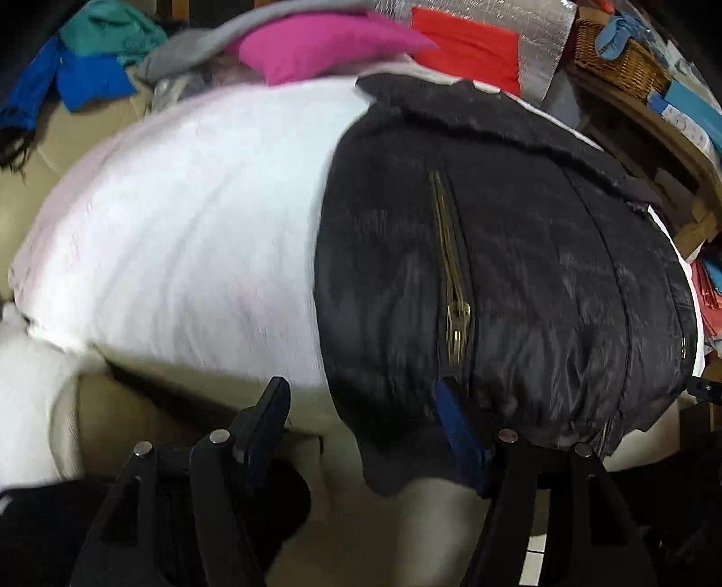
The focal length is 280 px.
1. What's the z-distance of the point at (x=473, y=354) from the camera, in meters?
0.137 metres
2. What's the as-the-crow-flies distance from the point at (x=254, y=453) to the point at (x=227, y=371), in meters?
0.093 metres
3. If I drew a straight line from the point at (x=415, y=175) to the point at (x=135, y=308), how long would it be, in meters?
0.213 metres
